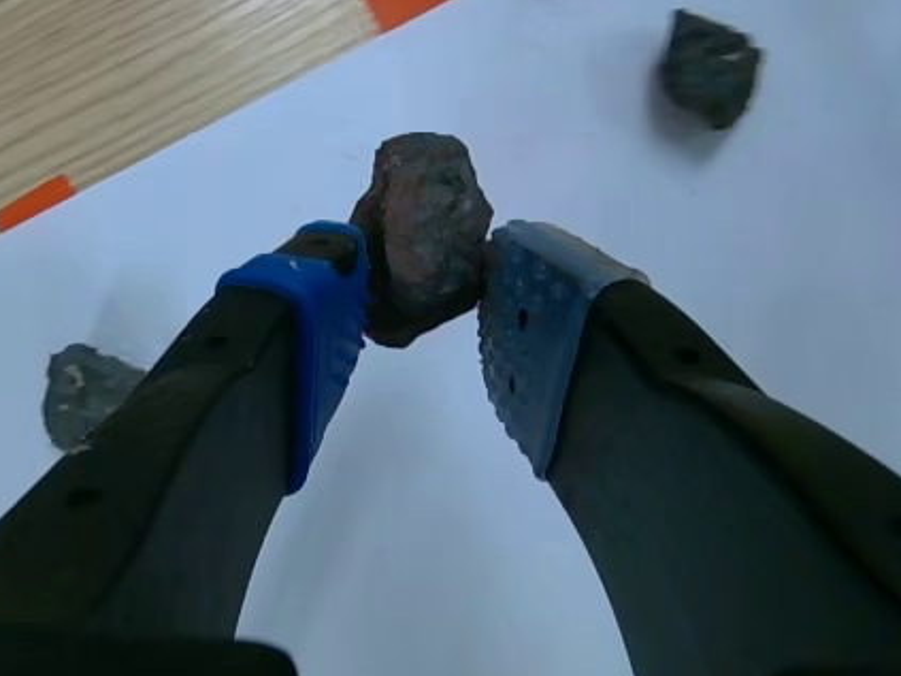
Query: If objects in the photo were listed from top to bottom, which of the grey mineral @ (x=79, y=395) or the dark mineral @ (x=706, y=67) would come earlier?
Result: the dark mineral
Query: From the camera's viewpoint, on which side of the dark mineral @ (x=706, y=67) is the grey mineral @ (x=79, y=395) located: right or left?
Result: left
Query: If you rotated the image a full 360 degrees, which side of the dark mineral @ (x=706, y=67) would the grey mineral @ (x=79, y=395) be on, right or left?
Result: left
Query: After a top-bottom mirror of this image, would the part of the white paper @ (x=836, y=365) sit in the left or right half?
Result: right
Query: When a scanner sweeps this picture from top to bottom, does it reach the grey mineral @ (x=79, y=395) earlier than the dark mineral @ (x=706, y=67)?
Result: no
